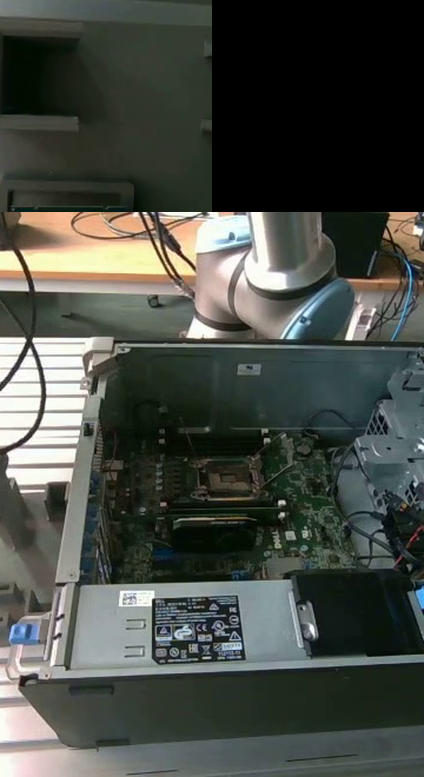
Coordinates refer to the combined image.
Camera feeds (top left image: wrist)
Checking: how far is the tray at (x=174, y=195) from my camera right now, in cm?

Looks like 18.5 centimetres.

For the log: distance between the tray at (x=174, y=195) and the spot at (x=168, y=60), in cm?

6.2 centimetres or so.

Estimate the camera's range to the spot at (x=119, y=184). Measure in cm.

It's roughly 16.9 centimetres from the lens.

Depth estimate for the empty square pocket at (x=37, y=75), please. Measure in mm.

I'd say 171 millimetres.

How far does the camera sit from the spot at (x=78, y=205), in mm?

Somewhere near 163 millimetres.

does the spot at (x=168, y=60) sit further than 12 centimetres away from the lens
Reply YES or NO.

YES.

